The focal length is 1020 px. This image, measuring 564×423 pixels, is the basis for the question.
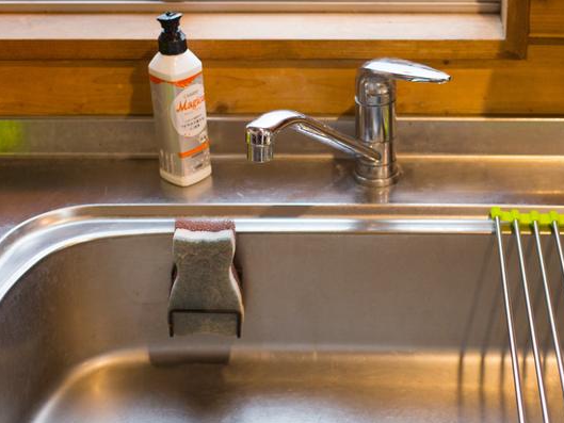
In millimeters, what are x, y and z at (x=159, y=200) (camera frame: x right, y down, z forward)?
(-153, -13, 1301)

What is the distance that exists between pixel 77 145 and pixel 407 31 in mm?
475

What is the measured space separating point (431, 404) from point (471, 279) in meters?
0.16

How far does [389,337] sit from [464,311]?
10cm

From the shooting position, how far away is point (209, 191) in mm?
1324

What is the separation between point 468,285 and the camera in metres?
1.25

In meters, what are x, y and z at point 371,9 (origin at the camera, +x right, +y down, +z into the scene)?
(0.12, -0.28, 1.42)

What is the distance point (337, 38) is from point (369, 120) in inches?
5.2

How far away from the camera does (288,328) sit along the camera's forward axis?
1.30 metres

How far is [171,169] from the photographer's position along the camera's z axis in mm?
1327

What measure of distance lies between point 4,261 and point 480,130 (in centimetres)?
62

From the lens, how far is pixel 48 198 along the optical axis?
132cm

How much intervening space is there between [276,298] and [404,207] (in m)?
0.20

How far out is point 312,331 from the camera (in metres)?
1.30

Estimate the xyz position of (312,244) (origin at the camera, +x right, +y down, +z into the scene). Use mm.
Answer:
(38, 40, 1247)

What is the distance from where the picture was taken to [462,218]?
4.07 ft

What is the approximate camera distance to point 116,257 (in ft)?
4.17

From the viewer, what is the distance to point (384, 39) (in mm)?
1313
